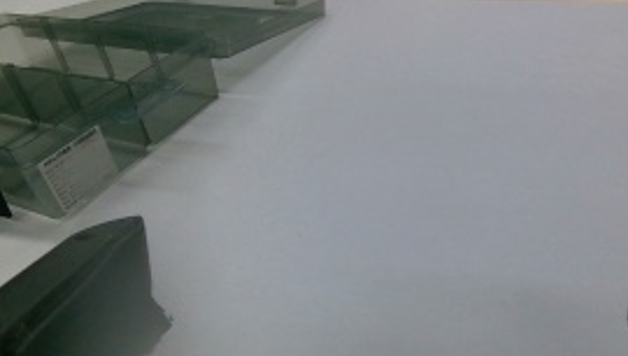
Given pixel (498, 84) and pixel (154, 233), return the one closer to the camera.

pixel (154, 233)

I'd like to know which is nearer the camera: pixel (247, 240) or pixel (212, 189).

pixel (247, 240)

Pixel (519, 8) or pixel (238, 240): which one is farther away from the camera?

pixel (519, 8)

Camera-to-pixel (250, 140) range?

about 27.8 centimetres

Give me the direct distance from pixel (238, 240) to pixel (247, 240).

about 0.4 centimetres

